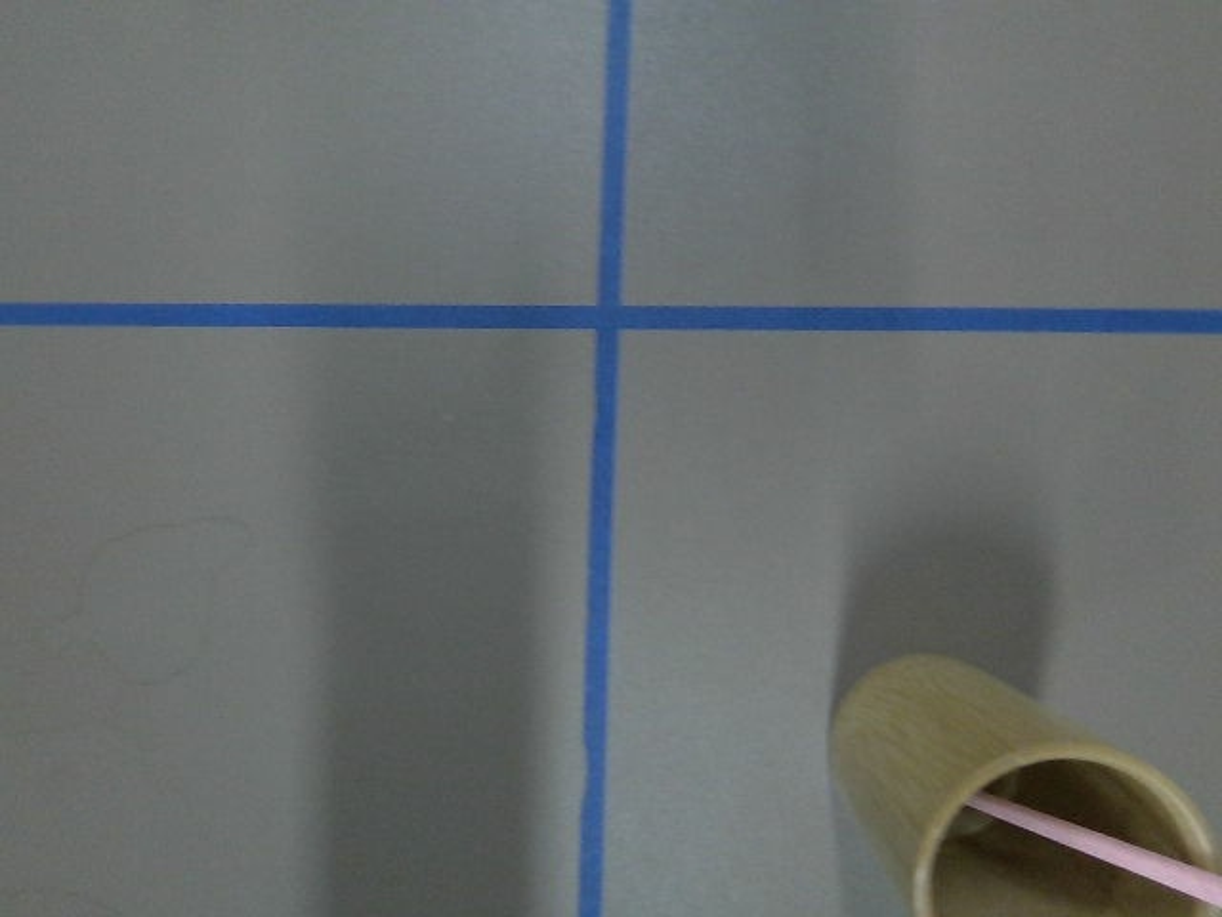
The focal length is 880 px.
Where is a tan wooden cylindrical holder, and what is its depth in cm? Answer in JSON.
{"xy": [930, 734], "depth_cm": 28.0}
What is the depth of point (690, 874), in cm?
36.8
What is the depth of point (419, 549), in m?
0.377
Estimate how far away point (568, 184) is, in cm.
37.5
